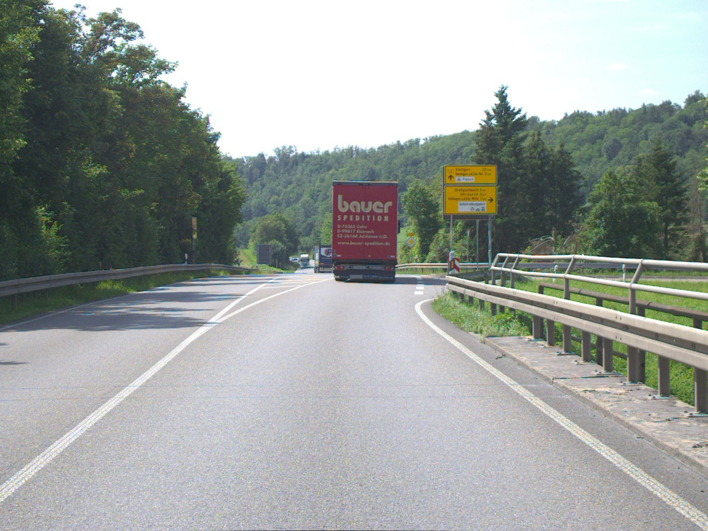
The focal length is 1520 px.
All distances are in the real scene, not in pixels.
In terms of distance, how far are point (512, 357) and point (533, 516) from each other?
1133cm

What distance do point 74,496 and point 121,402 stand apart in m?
5.38

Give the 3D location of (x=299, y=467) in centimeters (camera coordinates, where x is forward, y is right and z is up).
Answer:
(1026, -37, -136)

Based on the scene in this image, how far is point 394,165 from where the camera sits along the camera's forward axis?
191 ft

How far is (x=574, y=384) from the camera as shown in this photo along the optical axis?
15648mm

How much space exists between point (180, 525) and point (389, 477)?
204cm

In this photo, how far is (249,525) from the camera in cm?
818

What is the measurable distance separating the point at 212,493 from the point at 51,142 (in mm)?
34692

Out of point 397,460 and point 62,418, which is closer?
point 397,460

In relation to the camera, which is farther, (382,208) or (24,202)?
(382,208)

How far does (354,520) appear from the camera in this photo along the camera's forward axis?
8.42 m

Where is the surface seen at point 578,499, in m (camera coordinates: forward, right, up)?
(9.16, 1.35, -1.40)

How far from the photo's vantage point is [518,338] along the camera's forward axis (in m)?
22.6

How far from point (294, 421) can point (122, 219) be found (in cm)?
4922

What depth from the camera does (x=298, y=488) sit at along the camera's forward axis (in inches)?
372

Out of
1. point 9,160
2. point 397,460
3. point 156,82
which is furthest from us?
point 156,82

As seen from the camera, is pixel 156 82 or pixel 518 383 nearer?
pixel 518 383

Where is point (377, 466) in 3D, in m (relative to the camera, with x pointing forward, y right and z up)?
(10.37, 0.16, -1.36)

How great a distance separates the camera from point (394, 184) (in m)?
58.1

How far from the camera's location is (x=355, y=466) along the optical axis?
10280 millimetres

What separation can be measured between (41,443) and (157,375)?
5.77m

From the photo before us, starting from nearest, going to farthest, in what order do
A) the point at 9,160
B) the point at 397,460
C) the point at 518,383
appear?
the point at 397,460
the point at 518,383
the point at 9,160

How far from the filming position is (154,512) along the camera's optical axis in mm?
8526
